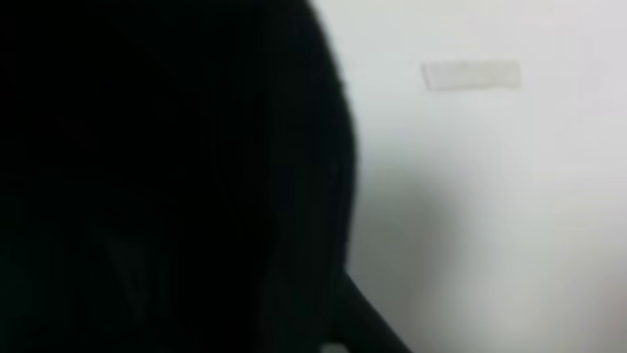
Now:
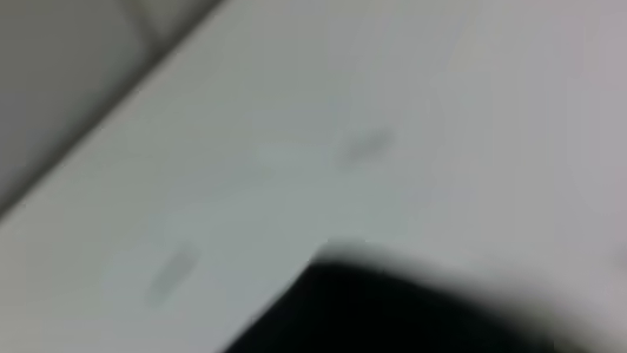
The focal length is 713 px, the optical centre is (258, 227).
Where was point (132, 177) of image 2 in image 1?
out of view
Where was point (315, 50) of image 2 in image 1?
out of view
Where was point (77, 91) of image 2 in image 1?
out of view
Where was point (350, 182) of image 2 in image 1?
out of view
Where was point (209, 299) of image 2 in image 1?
out of view
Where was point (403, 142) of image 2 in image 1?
out of view
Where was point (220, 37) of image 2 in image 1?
out of view
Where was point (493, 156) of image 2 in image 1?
out of view
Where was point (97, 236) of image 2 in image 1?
out of view
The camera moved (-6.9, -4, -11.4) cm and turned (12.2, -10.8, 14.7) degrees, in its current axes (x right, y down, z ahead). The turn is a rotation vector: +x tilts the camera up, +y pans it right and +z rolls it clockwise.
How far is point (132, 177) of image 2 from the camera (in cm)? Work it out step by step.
In image 1: out of view, so can't triangulate
Estimated depth ~ 42.6 cm
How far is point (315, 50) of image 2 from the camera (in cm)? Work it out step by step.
In image 1: out of view, so can't triangulate
Estimated depth ~ 45.8 cm
